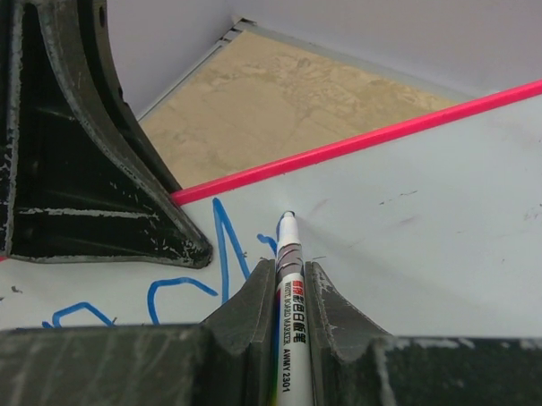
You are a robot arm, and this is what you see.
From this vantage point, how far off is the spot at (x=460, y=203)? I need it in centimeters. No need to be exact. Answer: about 19cm
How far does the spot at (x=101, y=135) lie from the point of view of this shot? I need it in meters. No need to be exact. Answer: about 0.14m
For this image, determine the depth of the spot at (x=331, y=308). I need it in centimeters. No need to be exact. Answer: about 9cm
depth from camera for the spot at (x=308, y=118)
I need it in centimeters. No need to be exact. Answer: about 55cm
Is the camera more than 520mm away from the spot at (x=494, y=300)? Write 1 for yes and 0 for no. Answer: 0
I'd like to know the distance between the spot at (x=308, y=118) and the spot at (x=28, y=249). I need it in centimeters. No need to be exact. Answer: about 44cm
